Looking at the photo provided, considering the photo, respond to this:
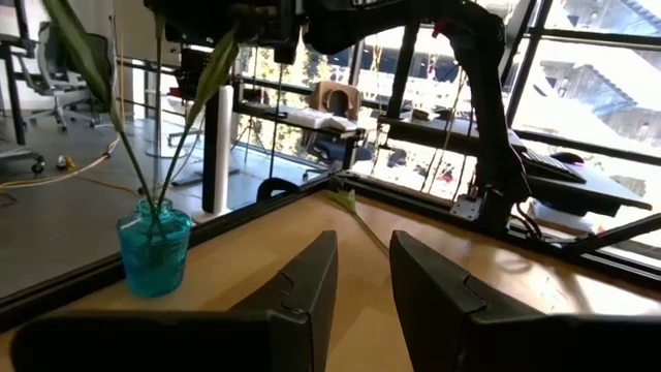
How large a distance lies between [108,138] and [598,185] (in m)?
4.38

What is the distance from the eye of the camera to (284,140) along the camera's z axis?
358.4 cm

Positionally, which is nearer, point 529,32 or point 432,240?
point 432,240

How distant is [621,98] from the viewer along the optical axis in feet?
8.62

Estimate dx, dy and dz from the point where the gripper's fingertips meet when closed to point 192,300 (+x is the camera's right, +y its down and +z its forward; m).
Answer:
(-0.164, 0.102, 0.253)

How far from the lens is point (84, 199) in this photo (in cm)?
234.1

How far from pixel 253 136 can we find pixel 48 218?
6.709 ft

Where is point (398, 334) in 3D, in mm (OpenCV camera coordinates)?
(71, 159, 365)

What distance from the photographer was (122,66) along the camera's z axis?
390.1 centimetres

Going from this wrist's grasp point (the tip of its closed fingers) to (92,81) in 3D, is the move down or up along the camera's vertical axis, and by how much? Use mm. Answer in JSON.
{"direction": "up", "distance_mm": 102}

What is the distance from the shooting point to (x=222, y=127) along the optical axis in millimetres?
2121

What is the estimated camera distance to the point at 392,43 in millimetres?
3245

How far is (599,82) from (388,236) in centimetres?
307.2

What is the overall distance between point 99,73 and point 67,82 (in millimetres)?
4541

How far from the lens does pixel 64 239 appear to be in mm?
1876

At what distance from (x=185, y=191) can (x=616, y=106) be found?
11.659ft

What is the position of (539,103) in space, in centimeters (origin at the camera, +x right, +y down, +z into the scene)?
(181.4, -75.1, 292.0)

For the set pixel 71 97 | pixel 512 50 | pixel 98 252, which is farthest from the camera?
pixel 71 97

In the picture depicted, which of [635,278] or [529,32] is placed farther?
[529,32]

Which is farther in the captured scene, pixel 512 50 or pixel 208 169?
pixel 208 169

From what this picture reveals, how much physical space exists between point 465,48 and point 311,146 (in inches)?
109.35

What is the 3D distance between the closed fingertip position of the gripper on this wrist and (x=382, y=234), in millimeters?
499

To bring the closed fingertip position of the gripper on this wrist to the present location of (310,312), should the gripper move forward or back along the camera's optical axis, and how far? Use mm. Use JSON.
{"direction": "back", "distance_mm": 51}

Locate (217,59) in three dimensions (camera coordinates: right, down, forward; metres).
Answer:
(-0.116, -0.129, 0.331)

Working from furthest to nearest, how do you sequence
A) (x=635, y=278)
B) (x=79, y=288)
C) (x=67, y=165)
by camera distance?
(x=67, y=165)
(x=635, y=278)
(x=79, y=288)

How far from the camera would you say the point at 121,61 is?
12.736 ft

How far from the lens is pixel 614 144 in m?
2.70
